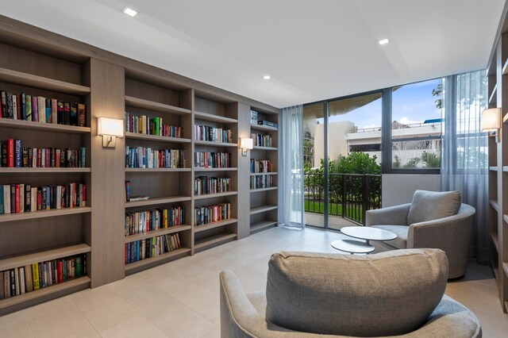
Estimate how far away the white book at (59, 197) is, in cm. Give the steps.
Endpoints: (59, 185), (58, 209)
Actual span ≈ 23.0 cm
Apparent span = √((59 - 58)² + (209 - 185)²) = 24 px
Focal length ≈ 260 px
Depth = focal length · actual span / apparent span = 260 · 23.0 / 24 = 249.2 cm
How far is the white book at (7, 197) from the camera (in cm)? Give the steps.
Endpoints: (6, 184), (6, 213)
Actual span ≈ 25.2 cm
Apparent span = 213 - 184 = 29 px
Depth = focal length · actual span / apparent span = 260 · 25.2 / 29 = 225.9 cm
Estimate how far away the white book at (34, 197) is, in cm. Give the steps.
Endpoints: (34, 187), (33, 211)
Actual span ≈ 22.6 cm
Apparent span = √((34 - 33)² + (211 - 187)²) = 24 px
Depth = focal length · actual span / apparent span = 260 · 22.6 / 24 = 244.8 cm
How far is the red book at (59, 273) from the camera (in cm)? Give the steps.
Endpoints: (59, 260), (60, 283)
Actual span ≈ 22.4 cm
Apparent span = √((60 - 59)² + (283 - 260)²) = 23 px
Depth = focal length · actual span / apparent span = 260 · 22.4 / 23 = 253.2 cm
